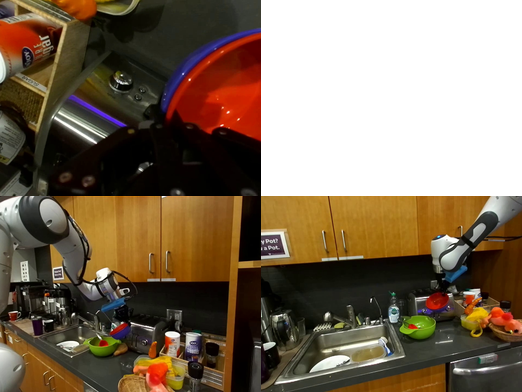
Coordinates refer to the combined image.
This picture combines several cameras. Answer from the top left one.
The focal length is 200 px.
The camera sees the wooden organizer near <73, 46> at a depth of 36 centimetres.
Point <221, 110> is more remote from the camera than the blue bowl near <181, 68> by 7 centimetres.
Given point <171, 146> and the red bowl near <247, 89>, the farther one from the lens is the red bowl near <247, 89>.
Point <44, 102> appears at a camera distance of 36 centimetres.
